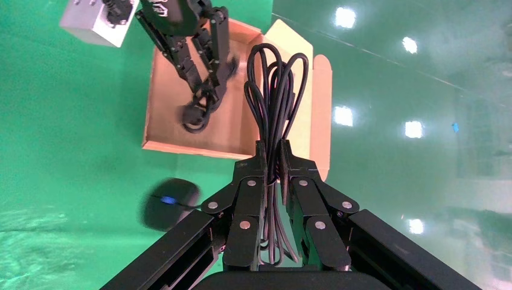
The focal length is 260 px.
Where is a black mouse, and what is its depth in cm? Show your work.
Pixel: (173, 197)
Endpoints: (144, 223), (192, 183)
Size in the image = √((192 − 144)² + (223 − 183)²) = 62 px
Real size ≈ 9.7 cm
Depth = focal length × real size / size in the image = 260 × 9.7 / 62 = 40.7 cm
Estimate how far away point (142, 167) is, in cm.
41.8
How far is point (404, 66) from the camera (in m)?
1.62
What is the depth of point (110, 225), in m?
0.39
